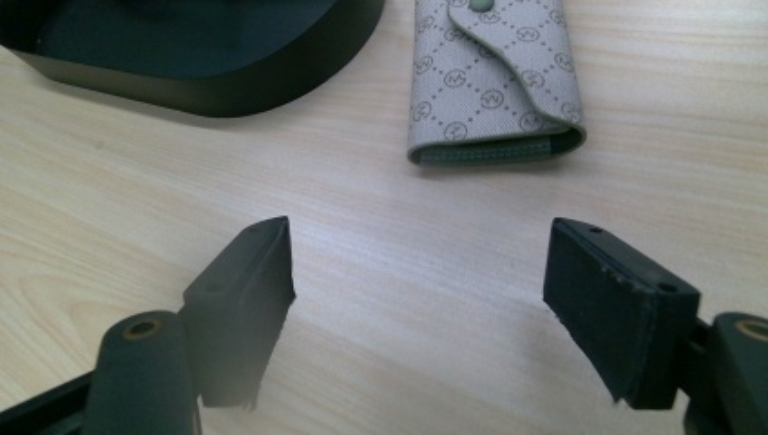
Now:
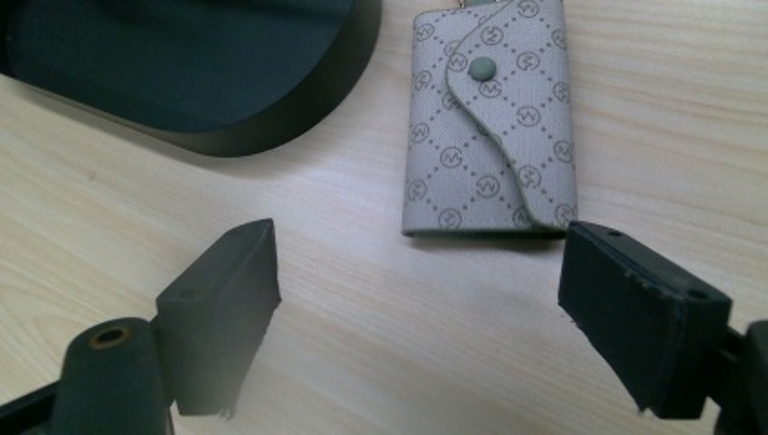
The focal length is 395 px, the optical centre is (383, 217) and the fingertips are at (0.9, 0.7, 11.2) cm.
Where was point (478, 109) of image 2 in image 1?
[479, 31]
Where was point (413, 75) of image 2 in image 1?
[417, 24]
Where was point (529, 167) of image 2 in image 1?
[532, 72]
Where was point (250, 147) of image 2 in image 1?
[257, 103]
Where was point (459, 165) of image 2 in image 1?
[462, 84]
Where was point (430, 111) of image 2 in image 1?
[433, 45]
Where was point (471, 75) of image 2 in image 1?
[471, 8]
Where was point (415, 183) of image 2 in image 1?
[420, 106]
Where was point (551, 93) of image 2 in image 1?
[548, 17]
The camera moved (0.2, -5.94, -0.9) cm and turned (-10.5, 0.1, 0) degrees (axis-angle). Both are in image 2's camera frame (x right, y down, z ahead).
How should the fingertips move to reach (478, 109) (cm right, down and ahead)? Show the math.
Match in image 1: (479, 31)
Lens distortion: small
Without the rotation = (479, 31) rotated by (10.5, -0.1, 0) degrees = (489, -67)
Disparity in y = -67 − 109 = -176 px
Pixels from centre = -67 − 217 = -284 px
Depth = (focal length × move down − pixels from centre × move ahead) / disparity = (395 × (-5.94) − (-284) × (-0.9)) / (-176) = (-2346.3 − 255.6) / (-176) = -2601.9 / (-176) = 14.8 cm
Right of the camera = (x − centre x) × depth / focal length = (478 − 383) × 14.8 / 395 = 3.6 cm
Down from the camera = (y − centre y) × depth / focal length = (109 − 217) × 14.8 / 395 = -4.0 cm
Offset = (right, down, depth) − fingertips = (3.6, -4.0, 14.8) − (0.9, 0.7, 11.2) = (2.7, -4.7, 3.6) cm
Is that point where the fingertips would close? no
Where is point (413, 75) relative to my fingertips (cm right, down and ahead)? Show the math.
Match in image 1: (417, 24)
Lens distortion: small
Without the rotation = (417, 24) rotated by (10.5, -0.1, 0) degrees = (420, -76)
Disparity in y = -76 − 75 = -151 px
Pixels from centre = -76 − 217 = -293 px
Depth = (focal length × move down − pixels from centre × move ahead) / disparity = (395 × (-5.94) − (-293) × (-0.9)) / (-151) = (-2346.3 − 263.7) / (-151) = -2610 / (-151) = 17.3 cm
Right of the camera = (x − centre x) × depth / focal length = (413 − 383) × 17.3 / 395 = 1.3 cm
Down from the camera = (y − centre y) × depth / focal length = (75 − 217) × 17.3 / 395 = -6.2 cm
Offset = (right, down, depth) − fingertips = (1.3, -6.2, 17.3) − (0.9, 0.7, 11.2) = (0.4, -6.9, 6.1) cm
Is that point where the fingertips would close? no
